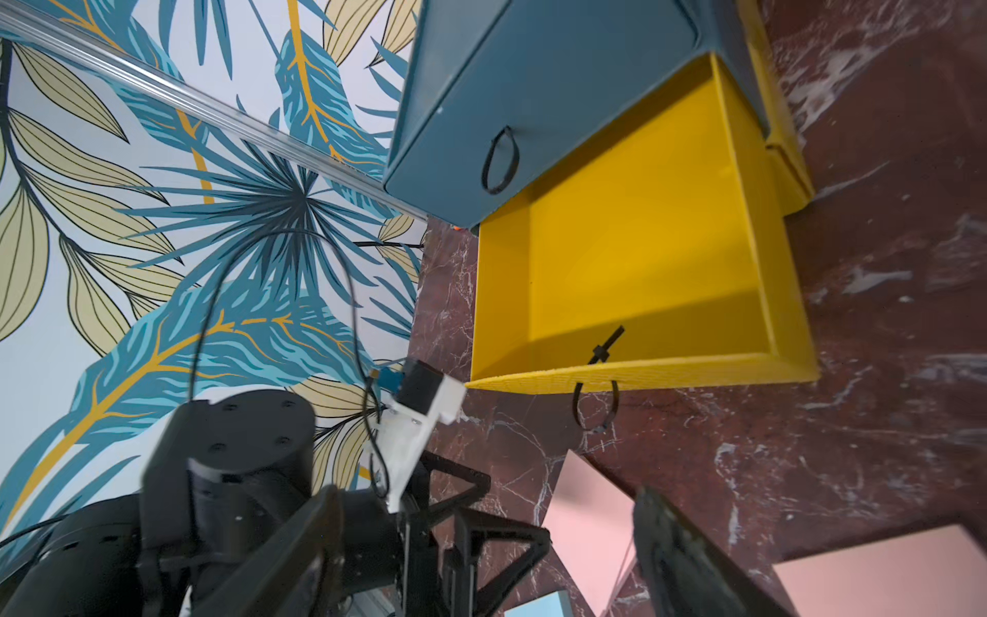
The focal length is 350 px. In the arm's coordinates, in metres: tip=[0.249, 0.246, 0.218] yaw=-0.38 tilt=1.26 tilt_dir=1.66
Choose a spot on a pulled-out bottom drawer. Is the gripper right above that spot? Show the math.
Pulled-out bottom drawer: pixel (642, 240)
Going straight down, the gripper lands at: (782, 520)
Gap right in the image ≈ -0.004 m
Gap up in the image ≈ 0.163 m
Image right, in the arm's axes = (cos(yaw), sin(yaw)) = (cos(-0.38), sin(-0.38)) = (0.929, -0.371)
Image up, in the arm's axes = (-sin(yaw), cos(yaw)) = (0.371, 0.929)
Move = gap right × image right + gap up × image up = -0.004 × (0.929, -0.371) + 0.163 × (0.371, 0.929) = (0.057, 0.153) m
Target = tip + move = (0.249, 0.246) + (0.057, 0.153) = (0.306, 0.399) m
Distance to move = √(0.057² + 0.153²) = 0.163 m
Lined up (within 0.02 m)? 0.163 ≥ 0.02, so no
